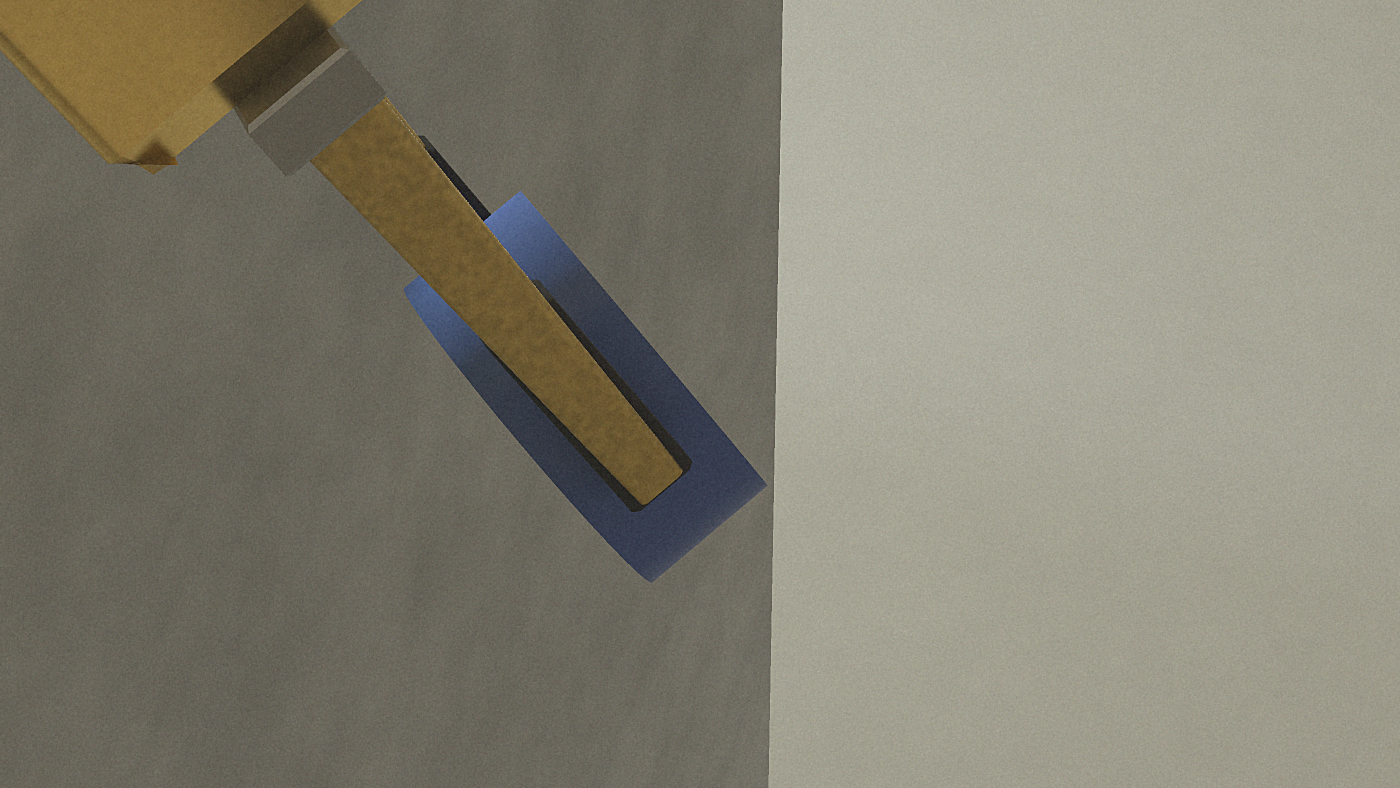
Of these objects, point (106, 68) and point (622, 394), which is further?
point (622, 394)

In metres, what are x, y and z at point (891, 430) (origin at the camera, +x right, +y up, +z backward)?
(0.141, -0.027, -1.712)

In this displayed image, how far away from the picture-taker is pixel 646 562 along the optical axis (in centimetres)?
28.2

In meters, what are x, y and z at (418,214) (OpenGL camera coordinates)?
(-0.028, 0.018, -0.234)

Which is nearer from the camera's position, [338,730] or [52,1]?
[52,1]

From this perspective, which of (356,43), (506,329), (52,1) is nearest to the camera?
(52,1)

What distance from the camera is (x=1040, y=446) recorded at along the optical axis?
66.86 inches

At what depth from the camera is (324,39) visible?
0.667ft

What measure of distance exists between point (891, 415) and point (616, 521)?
145.8 centimetres

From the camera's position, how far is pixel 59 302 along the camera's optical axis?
47.1cm

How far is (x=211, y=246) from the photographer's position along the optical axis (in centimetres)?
52.3

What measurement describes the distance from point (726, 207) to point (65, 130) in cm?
43.5

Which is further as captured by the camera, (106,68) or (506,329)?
(506,329)

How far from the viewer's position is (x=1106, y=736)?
149.3cm

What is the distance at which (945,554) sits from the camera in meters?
1.62

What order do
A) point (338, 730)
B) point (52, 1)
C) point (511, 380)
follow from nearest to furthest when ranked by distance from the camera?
point (52, 1)
point (511, 380)
point (338, 730)

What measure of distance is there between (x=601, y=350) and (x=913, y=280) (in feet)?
5.21

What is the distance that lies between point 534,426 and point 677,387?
0.057 feet

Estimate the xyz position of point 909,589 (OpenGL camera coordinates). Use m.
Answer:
(0.144, -0.134, -1.592)

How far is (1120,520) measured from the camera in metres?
1.64

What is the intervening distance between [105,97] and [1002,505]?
4.869 ft

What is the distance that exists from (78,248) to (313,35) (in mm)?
285

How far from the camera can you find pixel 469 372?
27.2 centimetres
